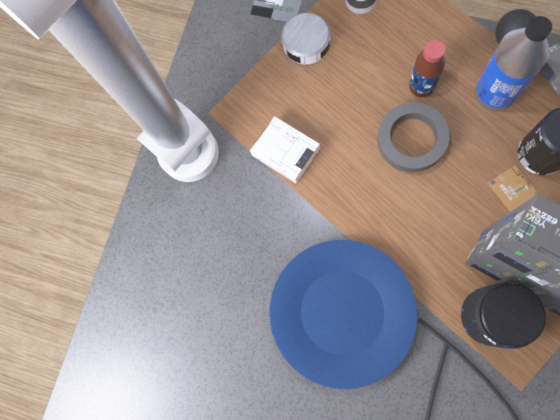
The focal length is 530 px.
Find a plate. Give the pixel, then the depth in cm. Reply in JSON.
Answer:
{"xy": [343, 314], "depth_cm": 83.5}

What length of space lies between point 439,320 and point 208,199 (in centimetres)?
42.5

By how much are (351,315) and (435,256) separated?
163 mm

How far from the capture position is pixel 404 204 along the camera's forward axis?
2.841 ft

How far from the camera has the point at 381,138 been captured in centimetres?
86.9

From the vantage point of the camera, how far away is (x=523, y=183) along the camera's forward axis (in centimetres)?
85.2

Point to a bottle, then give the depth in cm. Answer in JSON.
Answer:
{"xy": [514, 65], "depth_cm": 74.4}

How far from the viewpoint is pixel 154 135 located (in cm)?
72.1

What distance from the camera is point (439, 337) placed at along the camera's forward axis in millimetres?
812

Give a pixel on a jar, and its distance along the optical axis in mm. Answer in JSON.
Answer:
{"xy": [503, 316], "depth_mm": 705}

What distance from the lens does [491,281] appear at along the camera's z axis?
826mm

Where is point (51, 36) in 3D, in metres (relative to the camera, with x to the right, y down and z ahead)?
(-0.807, -0.612, 1.868)

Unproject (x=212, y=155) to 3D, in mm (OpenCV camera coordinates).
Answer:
(-113, -91, 886)

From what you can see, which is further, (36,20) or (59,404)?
(59,404)

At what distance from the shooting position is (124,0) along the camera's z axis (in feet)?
6.13

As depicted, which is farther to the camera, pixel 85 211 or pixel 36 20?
pixel 85 211

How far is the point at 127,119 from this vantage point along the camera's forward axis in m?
1.77

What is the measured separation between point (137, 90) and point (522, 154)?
1.984 feet

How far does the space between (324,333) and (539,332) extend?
0.30m

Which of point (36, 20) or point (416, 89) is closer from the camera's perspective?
point (36, 20)
